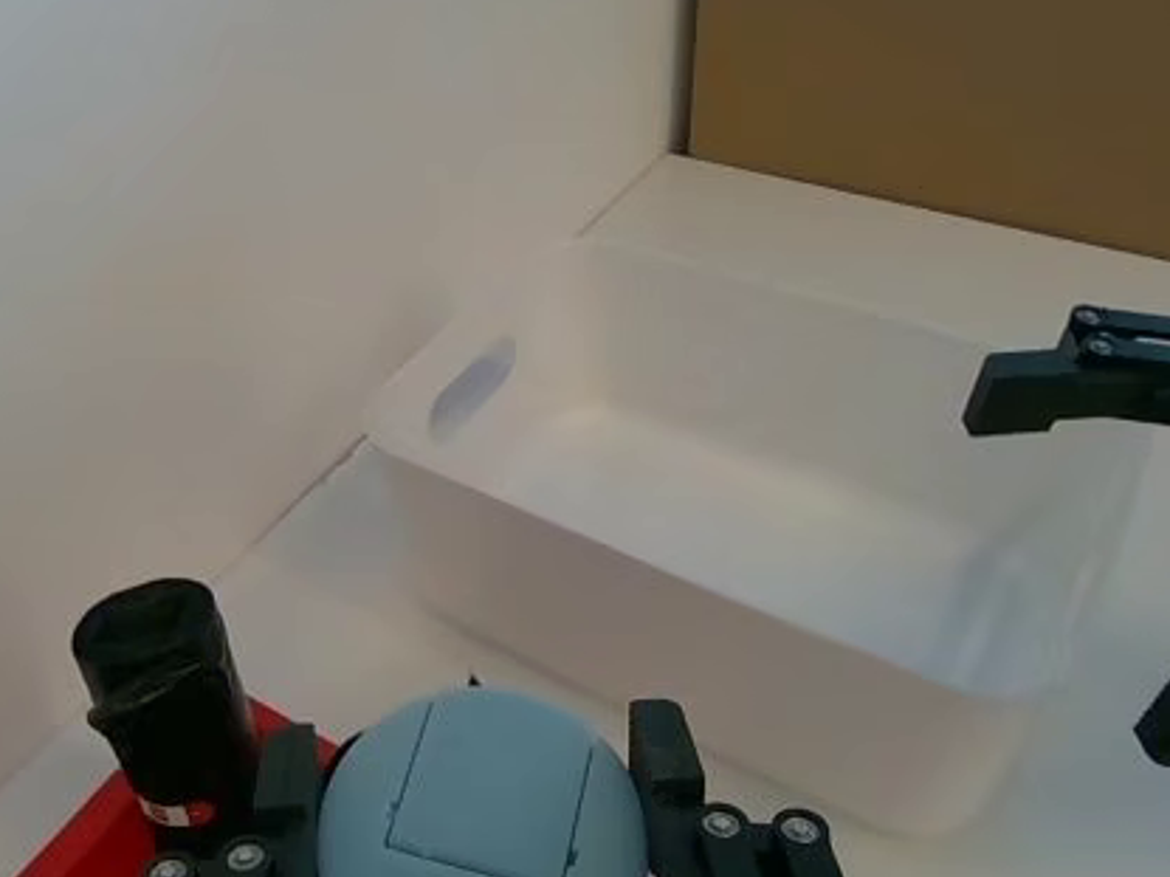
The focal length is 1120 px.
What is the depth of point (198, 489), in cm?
56.5
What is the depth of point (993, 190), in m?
0.783
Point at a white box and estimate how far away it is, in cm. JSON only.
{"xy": [686, 480], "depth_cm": 61.9}
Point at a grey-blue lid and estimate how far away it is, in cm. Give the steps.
Position in the image: (477, 819)
Edge pixels: (319, 854), (642, 827)
Size in pixels = sqrt((642 - 319)**2 + (854 - 827)**2) = 324 px
Physical size ~ 4.9 cm
Depth = focal length * physical size / size in pixels = 1120 * 4.9 / 324 = 16.9 cm
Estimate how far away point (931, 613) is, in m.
0.538
